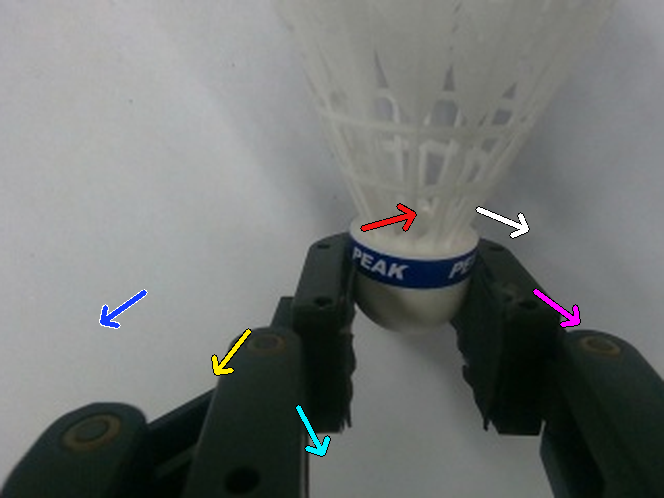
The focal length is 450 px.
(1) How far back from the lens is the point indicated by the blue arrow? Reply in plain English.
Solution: It's 5.2 inches away.
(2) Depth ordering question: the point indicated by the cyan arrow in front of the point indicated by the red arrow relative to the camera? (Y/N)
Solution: N.
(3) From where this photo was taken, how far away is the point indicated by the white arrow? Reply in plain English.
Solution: Its depth is about 4.7 inches.
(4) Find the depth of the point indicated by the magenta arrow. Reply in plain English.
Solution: The point indicated by the magenta arrow sits about 4.9 inches away.
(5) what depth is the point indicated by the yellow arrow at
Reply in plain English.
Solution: Roughly 5.3 inches from the viewpoint.
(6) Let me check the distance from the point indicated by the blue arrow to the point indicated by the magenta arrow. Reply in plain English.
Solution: Straight line: 5.4 inches.
